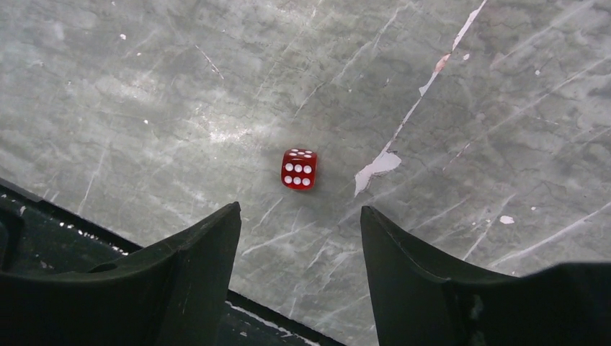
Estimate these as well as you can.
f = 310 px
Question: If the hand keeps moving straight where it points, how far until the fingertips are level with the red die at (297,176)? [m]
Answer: Approximately 0.021 metres.

